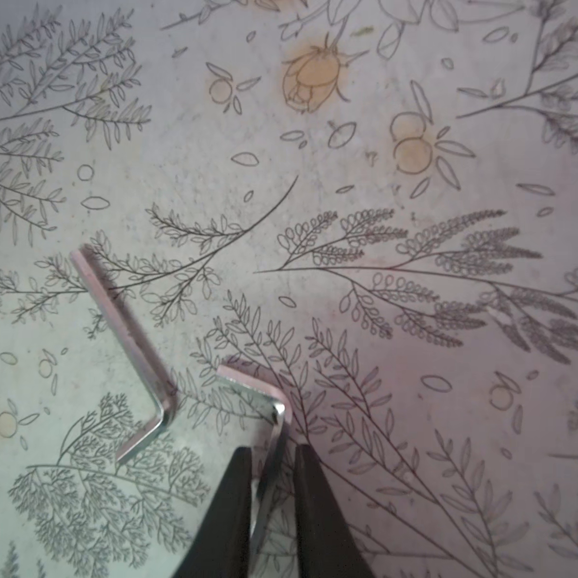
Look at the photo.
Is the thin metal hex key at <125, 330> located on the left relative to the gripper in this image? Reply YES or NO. YES
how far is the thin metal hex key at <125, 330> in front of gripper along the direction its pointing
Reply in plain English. Ignoring sideways offset, the thin metal hex key at <125, 330> is ahead of the fingertips along the gripper's pointing direction by 0.030 m.
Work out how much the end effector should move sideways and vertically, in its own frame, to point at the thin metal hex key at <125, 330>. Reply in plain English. To line the gripper up with the thin metal hex key at <125, 330> in its own frame, it should move 0.049 m left and 0.024 m up.
